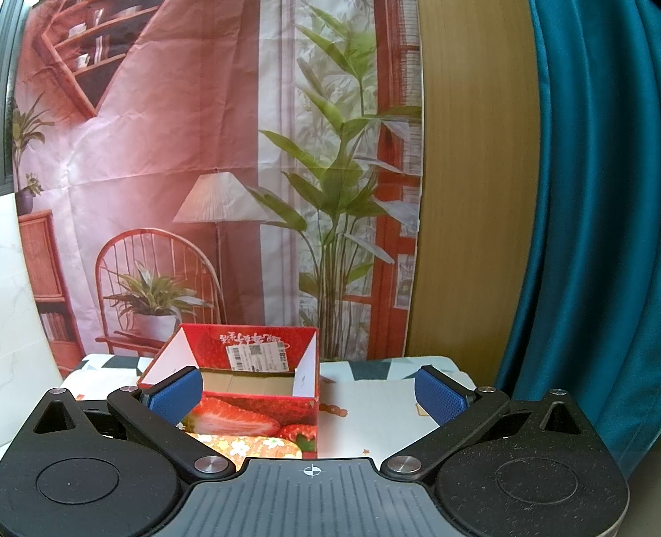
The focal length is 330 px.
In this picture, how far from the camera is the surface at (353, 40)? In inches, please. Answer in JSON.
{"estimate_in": 25.7}

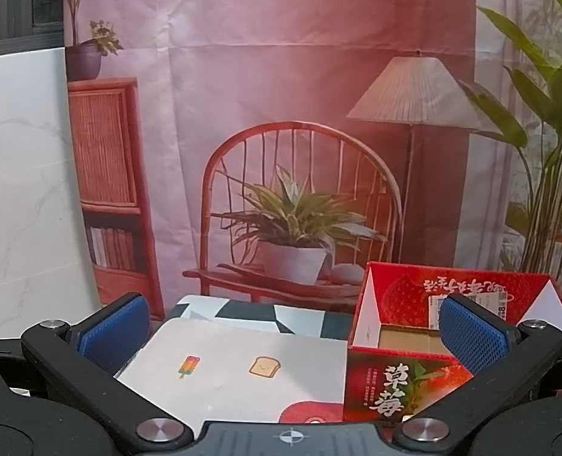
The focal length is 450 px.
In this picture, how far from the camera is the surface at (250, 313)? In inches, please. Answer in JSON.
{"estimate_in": 30.7}

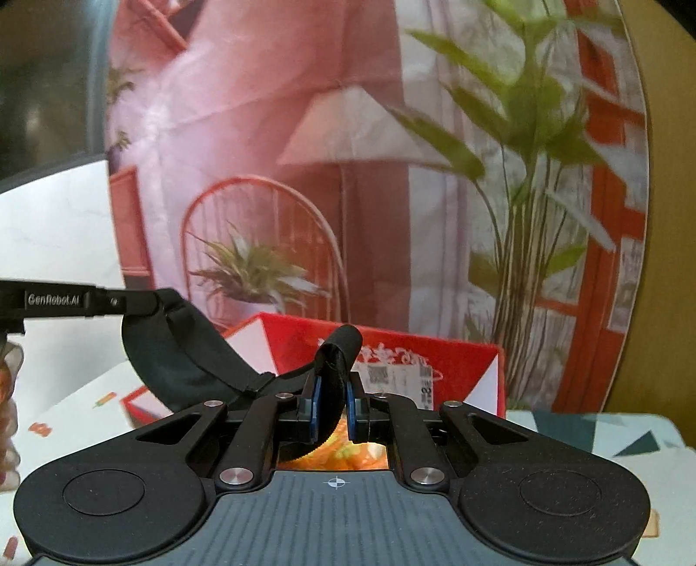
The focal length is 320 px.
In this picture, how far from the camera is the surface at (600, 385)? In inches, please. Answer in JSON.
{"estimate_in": 16.4}

